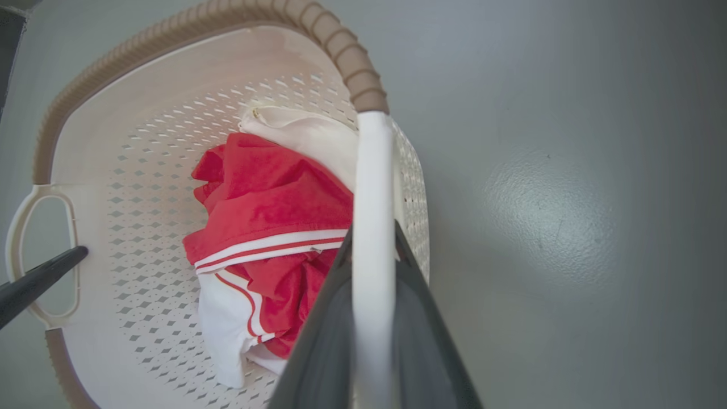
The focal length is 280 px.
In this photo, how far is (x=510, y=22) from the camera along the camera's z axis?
21.0 cm

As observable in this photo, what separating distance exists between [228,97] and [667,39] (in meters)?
0.31

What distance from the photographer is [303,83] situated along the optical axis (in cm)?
17.3

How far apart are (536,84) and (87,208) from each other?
1.219ft

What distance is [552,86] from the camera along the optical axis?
0.661 ft

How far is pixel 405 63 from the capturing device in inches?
9.47

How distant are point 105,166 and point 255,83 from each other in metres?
0.15

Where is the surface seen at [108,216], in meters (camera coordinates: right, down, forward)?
(-0.220, 0.011, 0.232)

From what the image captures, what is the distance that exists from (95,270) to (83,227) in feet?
0.12

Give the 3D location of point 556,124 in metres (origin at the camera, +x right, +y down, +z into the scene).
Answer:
(0.142, -0.058, 0.201)

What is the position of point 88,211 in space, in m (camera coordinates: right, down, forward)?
(-0.229, 0.006, 0.223)

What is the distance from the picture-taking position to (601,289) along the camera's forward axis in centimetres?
19.5

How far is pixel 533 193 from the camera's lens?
0.680 feet

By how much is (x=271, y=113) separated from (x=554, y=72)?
0.690 ft

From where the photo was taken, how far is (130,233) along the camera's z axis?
24.3cm

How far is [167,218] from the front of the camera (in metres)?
0.26

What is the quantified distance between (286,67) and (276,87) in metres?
0.02

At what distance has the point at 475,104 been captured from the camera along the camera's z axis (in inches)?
8.71
